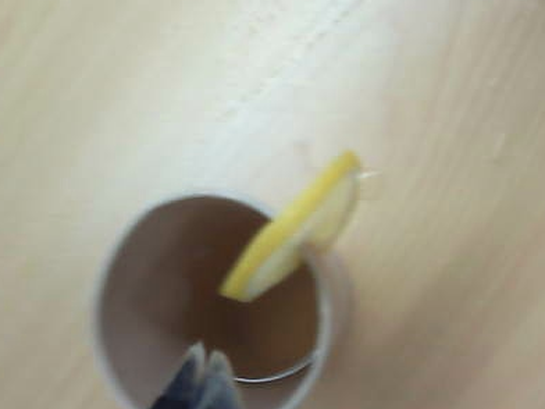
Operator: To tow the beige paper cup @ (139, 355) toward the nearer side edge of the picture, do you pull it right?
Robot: No
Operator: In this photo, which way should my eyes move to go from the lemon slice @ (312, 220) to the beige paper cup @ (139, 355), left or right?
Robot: Left
